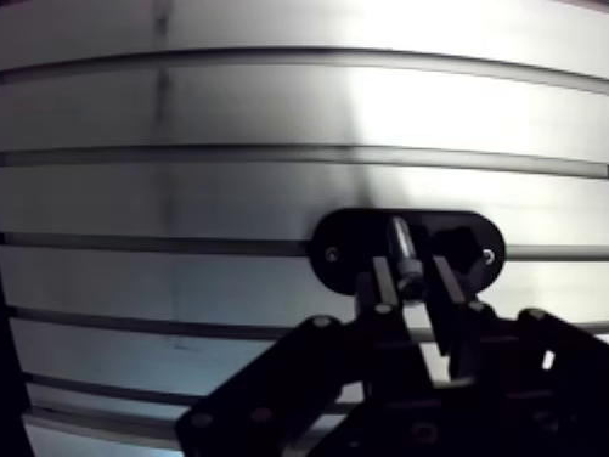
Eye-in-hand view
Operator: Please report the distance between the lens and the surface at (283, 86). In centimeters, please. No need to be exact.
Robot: About 23 cm.
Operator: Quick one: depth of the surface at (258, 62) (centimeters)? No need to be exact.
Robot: Roughly 23 cm.
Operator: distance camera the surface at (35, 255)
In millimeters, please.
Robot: The depth is 253 mm.
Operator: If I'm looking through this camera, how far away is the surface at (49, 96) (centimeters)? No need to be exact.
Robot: I'd estimate 23 cm.
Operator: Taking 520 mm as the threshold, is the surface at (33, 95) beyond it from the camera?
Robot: No.
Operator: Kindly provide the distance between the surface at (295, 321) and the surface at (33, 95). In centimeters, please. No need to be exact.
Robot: It's about 20 cm.
